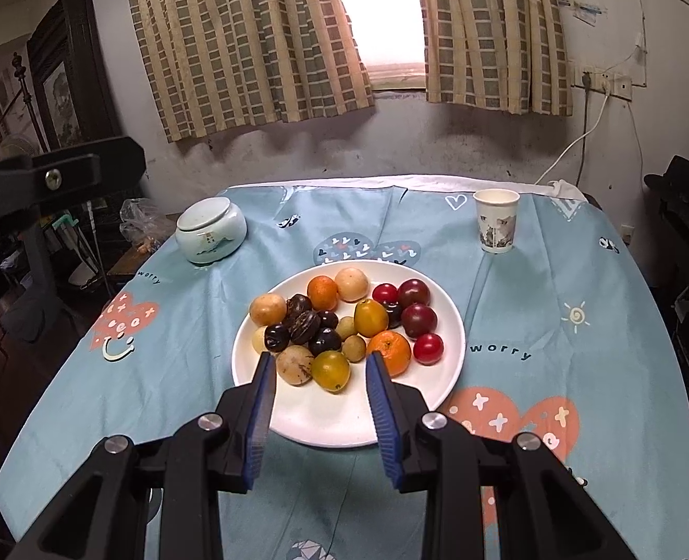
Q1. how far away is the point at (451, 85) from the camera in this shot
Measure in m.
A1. 0.778 metres

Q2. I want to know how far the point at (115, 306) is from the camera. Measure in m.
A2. 0.471 metres

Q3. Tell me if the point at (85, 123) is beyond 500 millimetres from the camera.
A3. yes

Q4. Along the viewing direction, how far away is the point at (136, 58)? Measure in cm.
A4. 95.2 centimetres

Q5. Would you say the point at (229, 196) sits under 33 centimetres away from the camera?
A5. no

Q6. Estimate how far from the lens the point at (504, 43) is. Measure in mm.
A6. 594 millimetres

